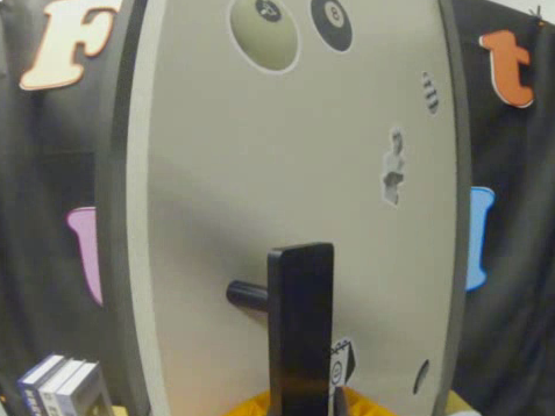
Input: Is it the case that the spot at column 45, row 187 lies farther from the camera than the spot at column 546, row 99? (yes/no)
Output: no
Input: How far does the spot at column 538, row 51 lie from the point of view of this shot? Use cm.
Output: roughly 66.0 cm
Input: Of the spot at column 83, row 315 and the spot at column 550, row 310, which is a longer way from the camera?
Output: the spot at column 550, row 310
Input: Quick check: how far is the spot at column 538, row 51 from the spot at column 83, row 315? Use cm.
Output: roughly 113.0 cm
Input: what is distance of the spot at column 524, row 29 to the camera
Use cm.
Output: roughly 66.5 cm
Input: How far into the scene is the spot at column 486, row 11, counting from the camera? Use cm.
Output: roughly 65.4 cm
